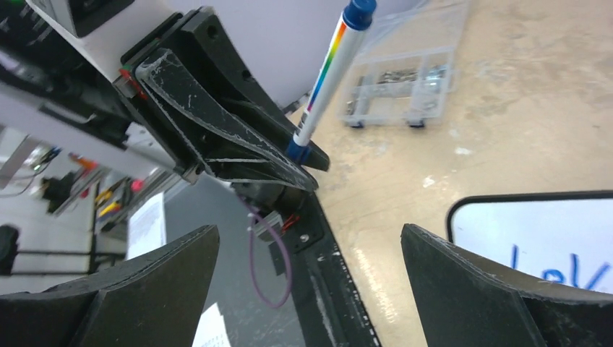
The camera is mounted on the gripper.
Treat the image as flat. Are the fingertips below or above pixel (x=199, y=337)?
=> above
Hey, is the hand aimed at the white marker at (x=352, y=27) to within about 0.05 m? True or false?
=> false
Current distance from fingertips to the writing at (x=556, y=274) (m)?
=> 0.221 m
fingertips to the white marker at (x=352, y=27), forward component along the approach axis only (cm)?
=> 2.4 cm
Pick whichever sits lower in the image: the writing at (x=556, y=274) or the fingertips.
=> the writing at (x=556, y=274)
